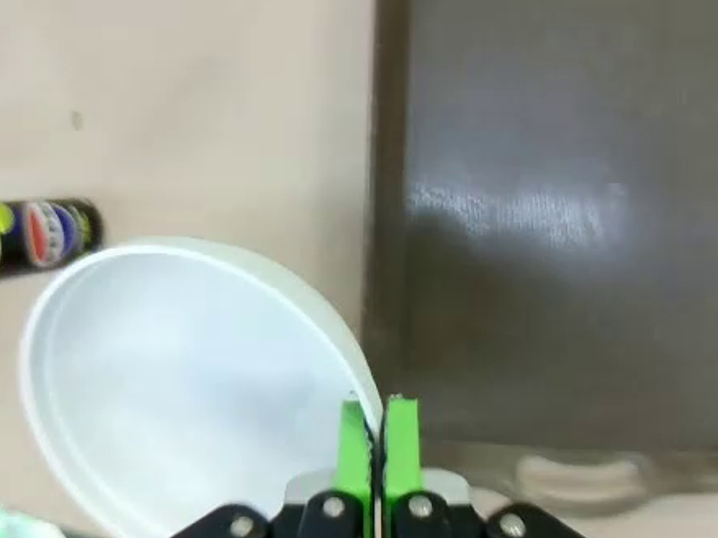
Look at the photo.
What's the distance from my viewpoint to point (591, 30) (inches)? Round it. -> 13 in
Guess how far point (473, 404) is from the lens. Use inches. Round it. -> 15 in
i need the depth for point (200, 208)
Use inches. Round it. -> 16 in
In this picture, how far from the camera is point (283, 56) (inches)? Round it. -> 15 in
Guess how far point (215, 290) is from the lens. Use inches. Round it. -> 6 in
